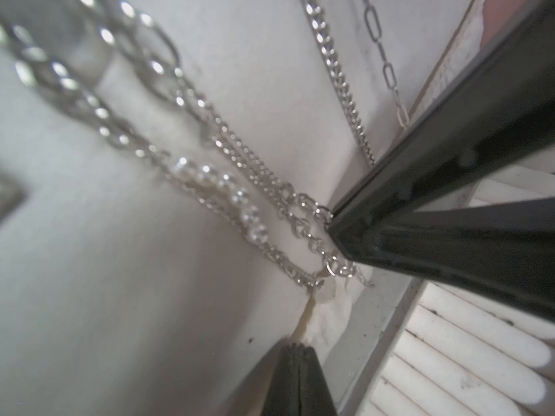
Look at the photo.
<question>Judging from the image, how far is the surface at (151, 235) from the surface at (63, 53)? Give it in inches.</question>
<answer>1.3 in</answer>
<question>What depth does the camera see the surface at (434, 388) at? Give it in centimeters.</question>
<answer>11.3 cm</answer>
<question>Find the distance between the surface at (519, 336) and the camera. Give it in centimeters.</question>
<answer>10.7 cm</answer>
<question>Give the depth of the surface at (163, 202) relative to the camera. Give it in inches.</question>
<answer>2.0 in</answer>
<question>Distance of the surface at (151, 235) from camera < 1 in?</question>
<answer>No</answer>
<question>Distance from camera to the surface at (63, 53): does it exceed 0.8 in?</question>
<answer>Yes</answer>
